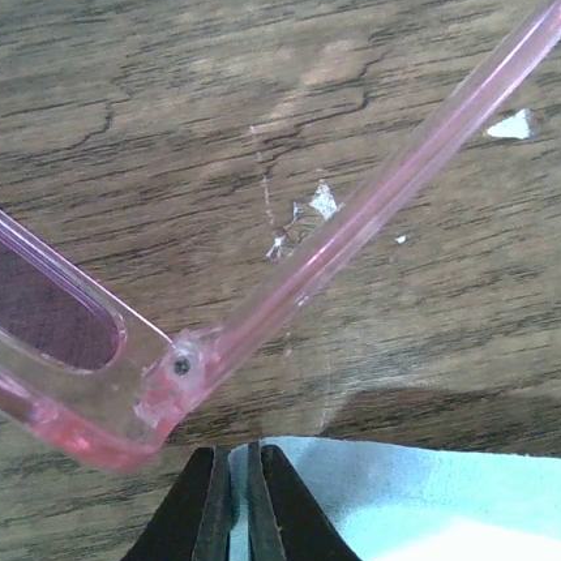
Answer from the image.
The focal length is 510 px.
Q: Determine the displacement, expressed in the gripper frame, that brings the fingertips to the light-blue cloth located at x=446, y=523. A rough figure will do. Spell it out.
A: right forty millimetres / down eleven millimetres / back one millimetre
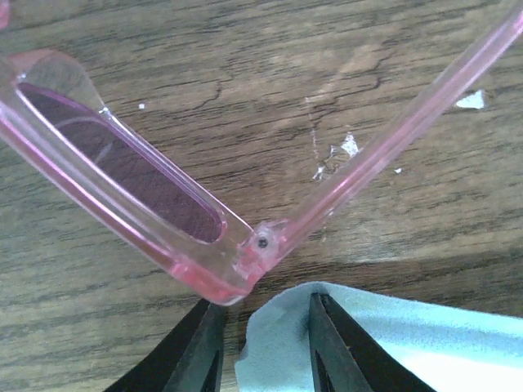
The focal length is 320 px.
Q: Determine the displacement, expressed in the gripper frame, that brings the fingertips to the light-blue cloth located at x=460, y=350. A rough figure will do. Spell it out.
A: right fifty-seven millimetres / down eight millimetres / back six millimetres
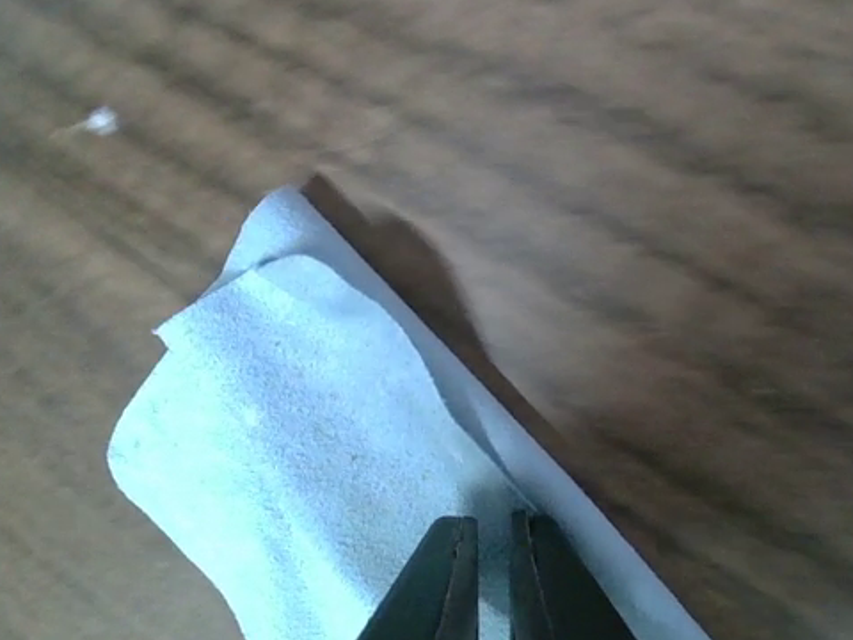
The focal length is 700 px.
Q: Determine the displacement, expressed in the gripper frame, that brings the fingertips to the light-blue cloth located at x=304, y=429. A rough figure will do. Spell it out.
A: left twenty-eight millimetres / up twelve millimetres / forward thirteen millimetres
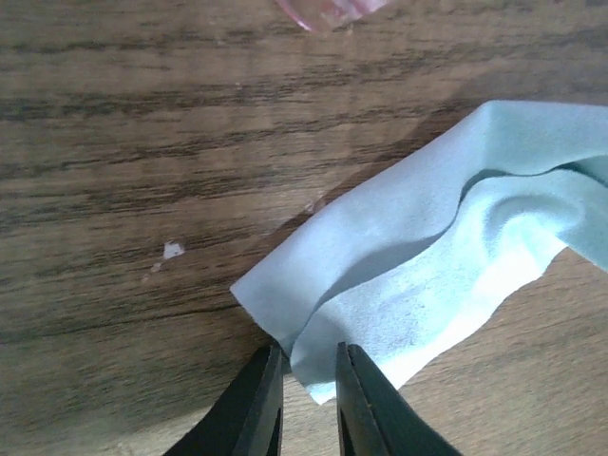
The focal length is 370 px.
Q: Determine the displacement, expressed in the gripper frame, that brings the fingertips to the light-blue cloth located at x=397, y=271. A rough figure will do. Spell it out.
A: right twenty-two millimetres / up twenty-three millimetres / forward nine millimetres
